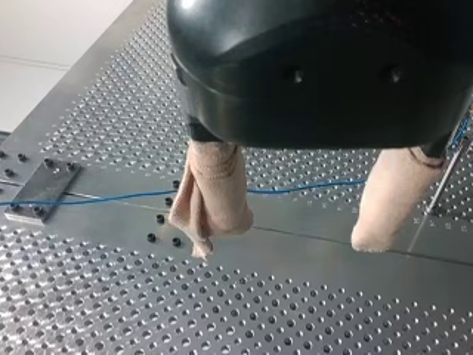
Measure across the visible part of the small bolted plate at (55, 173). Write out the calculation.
True size ≈ 9.9 cm
Edges: (21, 221), (65, 161)
Size in pixels = sqrt((65 - 21)^2 + (221 - 161)^2) = 74 px
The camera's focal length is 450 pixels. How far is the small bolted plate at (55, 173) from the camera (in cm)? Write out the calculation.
Depth = focal length * true size / size in pixels = 450 * 9.9 / 74 = 60.2 cm
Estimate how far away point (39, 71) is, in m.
1.95
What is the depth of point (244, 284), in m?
0.49
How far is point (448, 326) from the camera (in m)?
0.48
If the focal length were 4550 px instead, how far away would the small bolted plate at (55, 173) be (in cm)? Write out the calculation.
Depth = focal length * true size / size in pixels = 4550 * 9.9 / 74 = 608.7 cm
